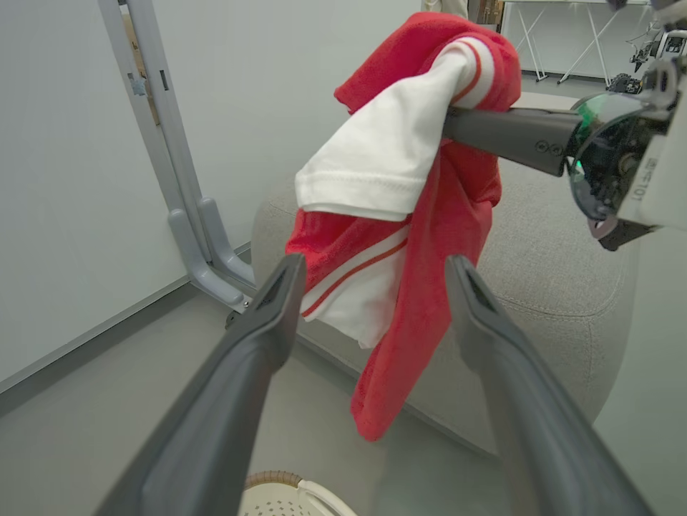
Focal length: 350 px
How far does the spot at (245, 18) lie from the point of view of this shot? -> around 72.3 cm
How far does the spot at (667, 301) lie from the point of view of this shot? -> around 80.3 cm
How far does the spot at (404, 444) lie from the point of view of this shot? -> around 57.5 cm
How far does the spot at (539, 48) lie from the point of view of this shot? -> around 453.4 cm
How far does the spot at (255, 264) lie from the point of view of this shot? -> around 61.6 cm
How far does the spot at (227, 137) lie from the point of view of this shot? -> around 79.2 cm
